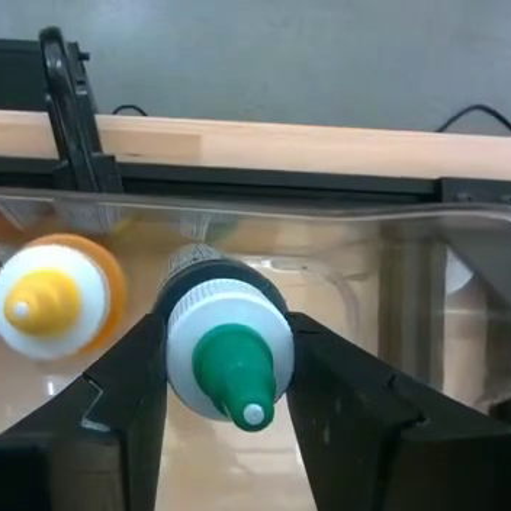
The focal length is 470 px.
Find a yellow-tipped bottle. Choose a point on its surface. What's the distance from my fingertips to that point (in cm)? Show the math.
Where the fingertips would meet: at (234, 340), depth ≈ 10.9 cm
Yellow-tipped bottle: at (57, 302), depth ≈ 10.3 cm
Forward = object depth - fingertip depth = 10.3 - 10.9 = -0.6 cm
Right of the fingertips ≈ -3.9 cm
Down from the fingertips ≈ -0.9 cm
Straight-line distance = √(forward² + right² + down²) = √((-0.6)² + (-3.9)² + (-0.9)²) = 4.0 cm
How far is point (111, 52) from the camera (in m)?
1.07
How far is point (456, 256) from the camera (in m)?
0.20
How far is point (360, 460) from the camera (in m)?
0.07
